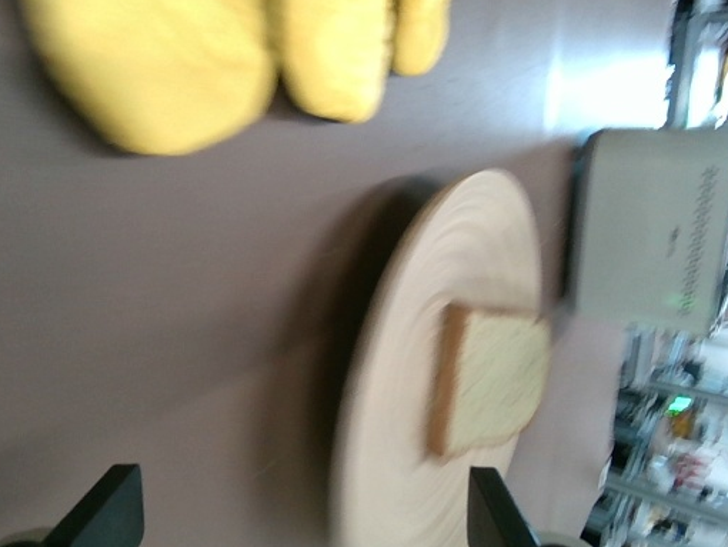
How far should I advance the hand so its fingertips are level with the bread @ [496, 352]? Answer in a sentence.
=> In the pointing direction, the distance still to close between the jaws and the bread @ [496, 352] is 25.9 cm.
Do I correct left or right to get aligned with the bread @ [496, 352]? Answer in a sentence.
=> To grasp the bread @ [496, 352], the jaws have to slide right.
